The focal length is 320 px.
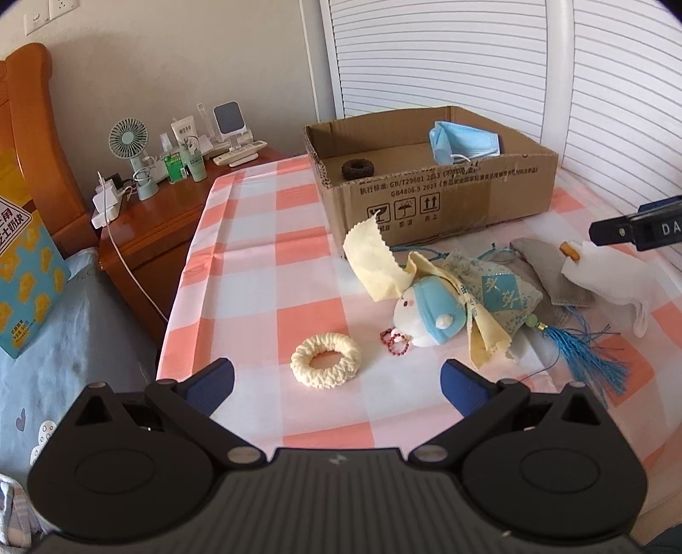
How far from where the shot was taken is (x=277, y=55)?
807mm

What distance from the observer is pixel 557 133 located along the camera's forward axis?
40.6 centimetres

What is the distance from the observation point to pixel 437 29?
0.508 meters

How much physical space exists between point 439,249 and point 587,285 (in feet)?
0.482

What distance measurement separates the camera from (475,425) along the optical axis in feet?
0.223

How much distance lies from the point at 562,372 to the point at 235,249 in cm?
32.5

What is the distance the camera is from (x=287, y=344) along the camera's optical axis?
238 millimetres

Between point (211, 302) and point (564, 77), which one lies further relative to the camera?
point (564, 77)

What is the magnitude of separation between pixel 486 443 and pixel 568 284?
0.222 metres

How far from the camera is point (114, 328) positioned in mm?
484

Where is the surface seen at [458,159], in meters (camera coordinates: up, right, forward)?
(0.166, 0.158, 0.369)

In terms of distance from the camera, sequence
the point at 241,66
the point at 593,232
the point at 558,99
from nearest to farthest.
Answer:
the point at 593,232
the point at 558,99
the point at 241,66

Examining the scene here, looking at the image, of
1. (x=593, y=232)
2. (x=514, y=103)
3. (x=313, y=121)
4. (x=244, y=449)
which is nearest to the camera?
(x=244, y=449)

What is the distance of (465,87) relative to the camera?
1.824 feet

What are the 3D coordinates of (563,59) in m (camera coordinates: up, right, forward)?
(0.369, 0.365, 0.311)

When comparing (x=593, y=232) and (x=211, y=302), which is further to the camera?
(x=211, y=302)

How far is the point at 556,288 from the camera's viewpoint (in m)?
0.209

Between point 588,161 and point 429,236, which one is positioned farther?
point 588,161

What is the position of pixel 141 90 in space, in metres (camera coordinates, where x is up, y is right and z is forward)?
(0.560, -0.560, 0.647)

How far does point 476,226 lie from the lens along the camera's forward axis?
0.977ft

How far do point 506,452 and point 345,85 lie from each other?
3.582ft

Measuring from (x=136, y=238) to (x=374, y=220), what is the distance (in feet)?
1.736
